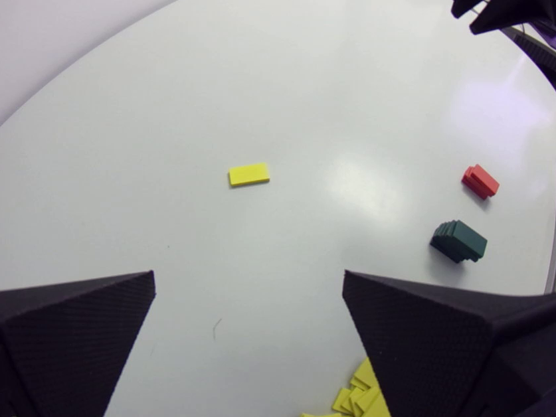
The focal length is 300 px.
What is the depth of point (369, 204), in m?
0.303
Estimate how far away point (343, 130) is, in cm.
35.4
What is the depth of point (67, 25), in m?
0.449
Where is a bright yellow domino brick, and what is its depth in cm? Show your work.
Pixel: (252, 174)
Endpoints: (229, 177), (267, 171)
Size in the image = sqrt((267 - 229)^2 + (177 - 171)^2) = 38 px
True size ≈ 4.2 cm
Depth = focal length * true size / size in the image = 300 * 4.2 / 38 = 33.2 cm
